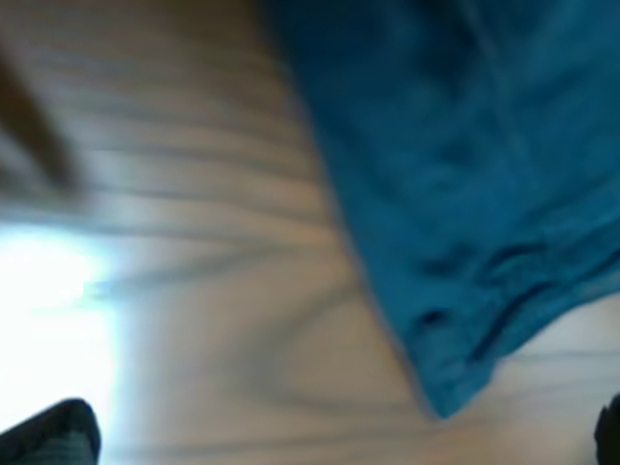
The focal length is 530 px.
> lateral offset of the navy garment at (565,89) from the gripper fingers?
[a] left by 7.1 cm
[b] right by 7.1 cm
b
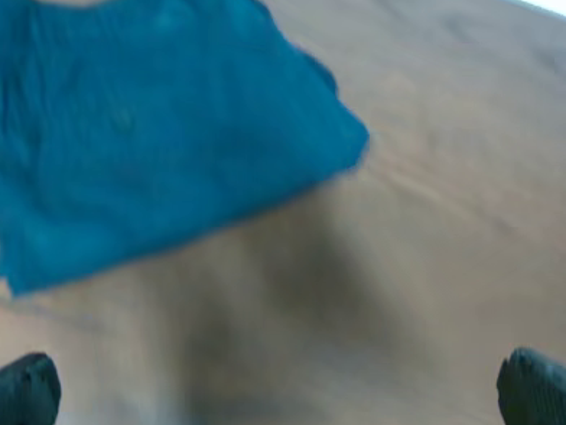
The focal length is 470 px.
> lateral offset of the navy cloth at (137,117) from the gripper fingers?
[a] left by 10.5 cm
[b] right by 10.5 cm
a
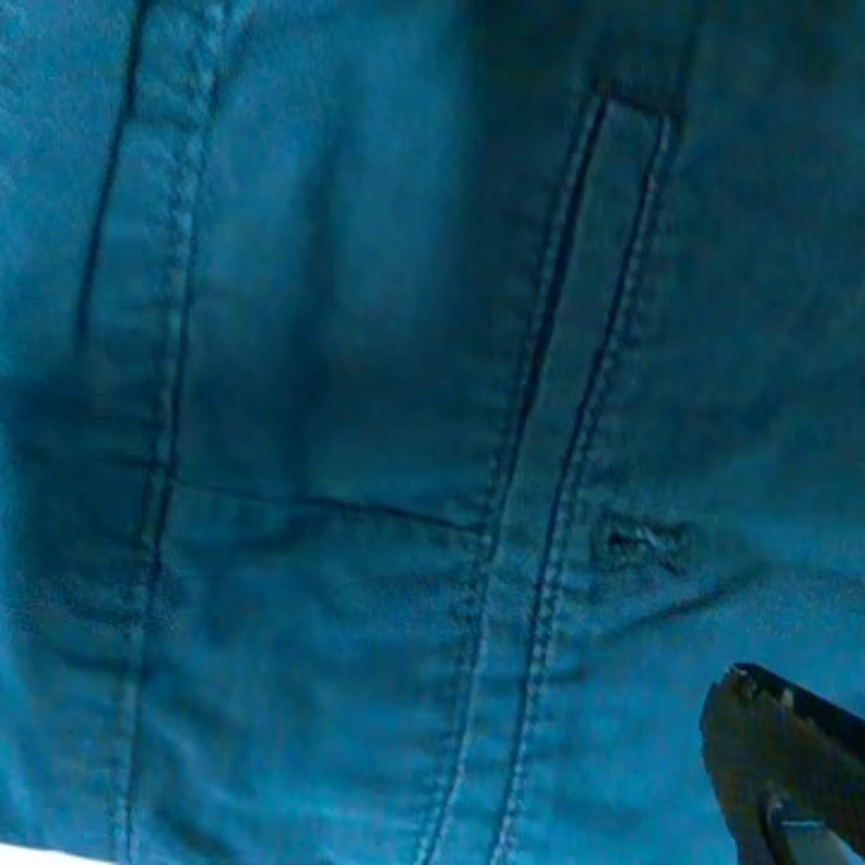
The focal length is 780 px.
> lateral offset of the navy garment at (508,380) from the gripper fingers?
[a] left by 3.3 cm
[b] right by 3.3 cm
b
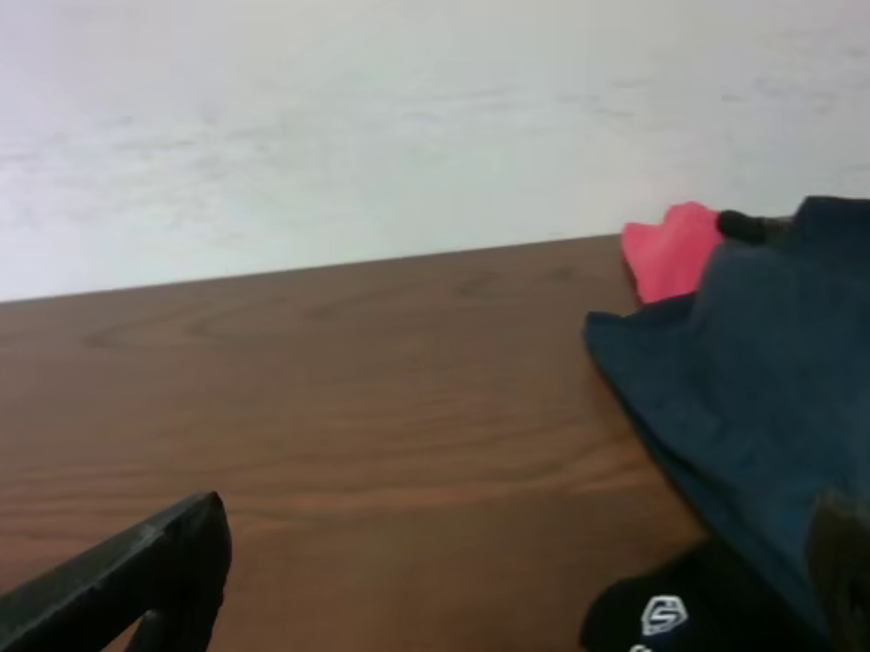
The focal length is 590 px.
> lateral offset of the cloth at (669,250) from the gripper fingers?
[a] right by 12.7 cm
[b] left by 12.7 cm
a
